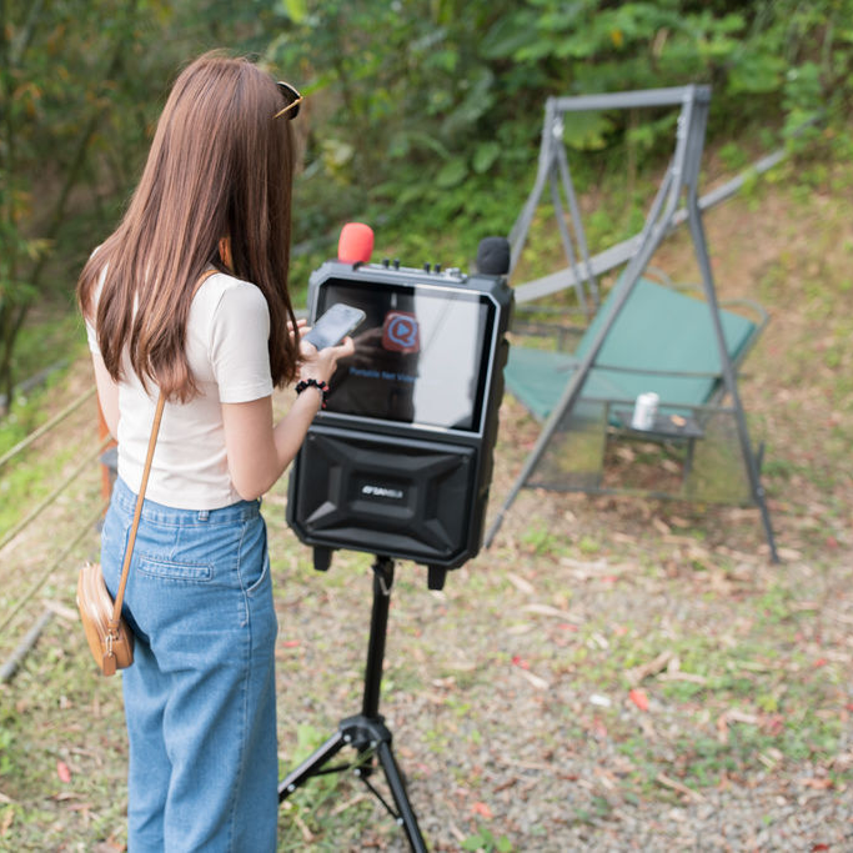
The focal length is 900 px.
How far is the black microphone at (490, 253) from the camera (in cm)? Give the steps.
Opposite edges: (493, 236), (493, 276)
Actual size across the line of sight ≈ 8.7 cm
Size in the image = 276 − 236 = 40 px
Distance = focal length × actual size ÷ size in the image = 900 × 8.7 ÷ 40 = 195.7 cm
